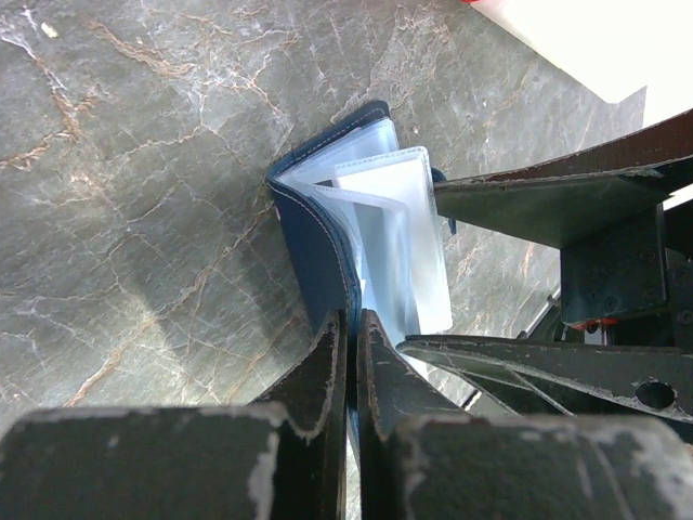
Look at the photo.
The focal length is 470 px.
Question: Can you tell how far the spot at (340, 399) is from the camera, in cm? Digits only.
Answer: 8.4

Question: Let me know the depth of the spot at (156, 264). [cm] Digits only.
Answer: 15.8

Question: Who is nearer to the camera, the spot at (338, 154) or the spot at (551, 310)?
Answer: spot at (338, 154)

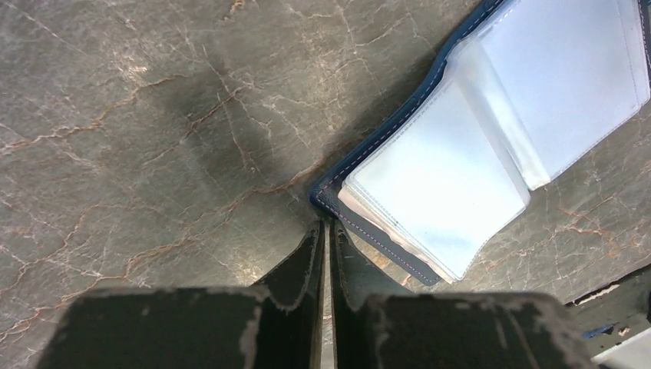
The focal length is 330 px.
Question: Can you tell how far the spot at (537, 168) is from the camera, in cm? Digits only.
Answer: 16.1

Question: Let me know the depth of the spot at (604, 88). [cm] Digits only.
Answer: 15.1

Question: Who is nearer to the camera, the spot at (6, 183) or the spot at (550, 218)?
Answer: spot at (6, 183)

